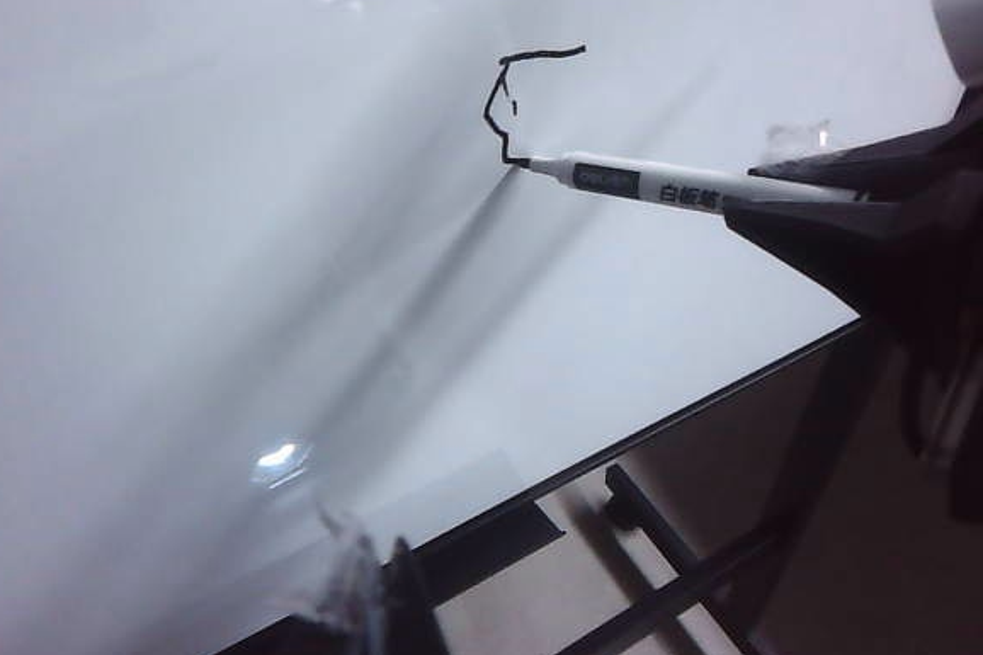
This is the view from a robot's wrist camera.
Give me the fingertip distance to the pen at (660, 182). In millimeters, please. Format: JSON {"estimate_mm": 213}
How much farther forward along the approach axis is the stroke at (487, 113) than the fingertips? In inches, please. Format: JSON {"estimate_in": 9.0}
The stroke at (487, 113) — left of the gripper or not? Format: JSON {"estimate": false}
